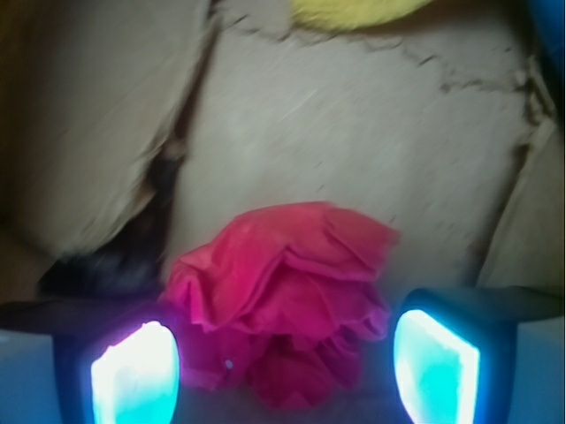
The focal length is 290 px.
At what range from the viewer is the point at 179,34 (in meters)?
0.100

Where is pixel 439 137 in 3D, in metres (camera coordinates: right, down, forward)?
(0.052, -0.024, 0.087)

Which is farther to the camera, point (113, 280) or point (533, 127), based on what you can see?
point (113, 280)

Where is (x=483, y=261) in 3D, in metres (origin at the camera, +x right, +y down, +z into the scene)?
(0.065, 0.014, 0.085)

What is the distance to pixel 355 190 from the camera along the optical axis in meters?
0.092

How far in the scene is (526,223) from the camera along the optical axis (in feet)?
0.261

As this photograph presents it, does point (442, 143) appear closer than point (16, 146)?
Yes

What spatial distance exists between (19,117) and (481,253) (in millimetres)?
179

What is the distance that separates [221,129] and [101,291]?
0.071 meters

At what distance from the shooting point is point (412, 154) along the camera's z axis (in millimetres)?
89

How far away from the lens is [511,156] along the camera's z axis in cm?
8.1

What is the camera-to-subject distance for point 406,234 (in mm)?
89

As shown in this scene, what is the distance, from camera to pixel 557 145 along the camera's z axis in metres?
0.075

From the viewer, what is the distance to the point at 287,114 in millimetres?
95

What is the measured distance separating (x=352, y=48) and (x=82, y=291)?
124 mm

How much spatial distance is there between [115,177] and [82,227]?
2.3 centimetres

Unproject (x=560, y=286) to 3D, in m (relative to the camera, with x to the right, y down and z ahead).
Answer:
(0.086, 0.021, 0.077)

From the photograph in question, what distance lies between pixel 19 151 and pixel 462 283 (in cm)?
17.2

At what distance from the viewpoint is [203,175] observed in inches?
3.95
